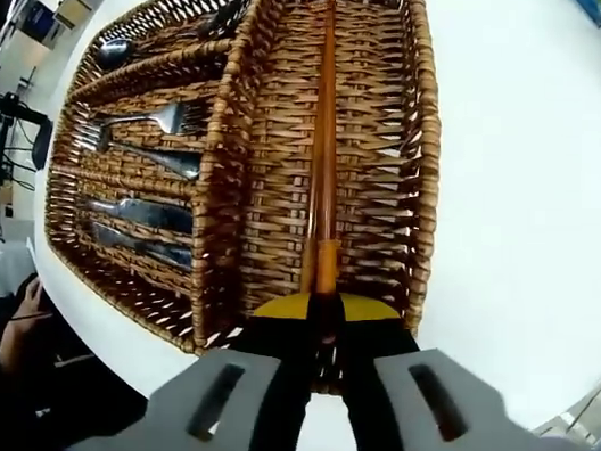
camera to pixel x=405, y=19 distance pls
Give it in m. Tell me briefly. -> Pixel x=405, y=19 appears at a camera distance of 0.098m.
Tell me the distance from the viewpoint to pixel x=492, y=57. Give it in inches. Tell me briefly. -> Looking through the camera, pixel x=492, y=57 is about 4.6in away.
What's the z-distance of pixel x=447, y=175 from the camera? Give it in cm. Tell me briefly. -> In camera coordinates, pixel x=447, y=175 has a depth of 12.7cm.
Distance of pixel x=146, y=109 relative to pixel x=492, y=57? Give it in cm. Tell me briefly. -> The actual distance between pixel x=492, y=57 and pixel x=146, y=109 is close to 30.8cm.
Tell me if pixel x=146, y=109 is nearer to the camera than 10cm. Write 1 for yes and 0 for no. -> 0
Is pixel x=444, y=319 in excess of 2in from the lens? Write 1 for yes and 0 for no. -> 1
